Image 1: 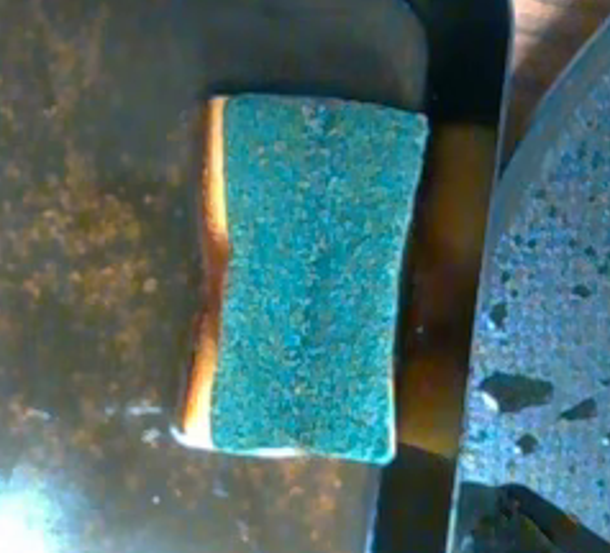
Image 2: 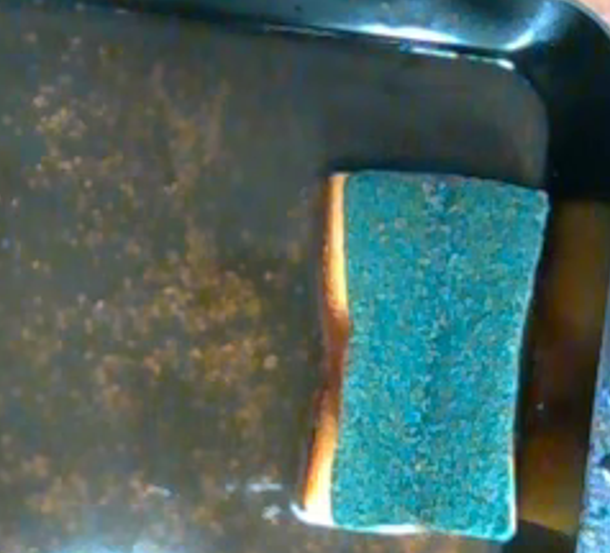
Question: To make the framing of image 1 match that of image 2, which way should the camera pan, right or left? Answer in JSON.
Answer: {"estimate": "left"}

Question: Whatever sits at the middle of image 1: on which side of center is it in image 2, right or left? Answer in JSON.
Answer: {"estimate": "right"}

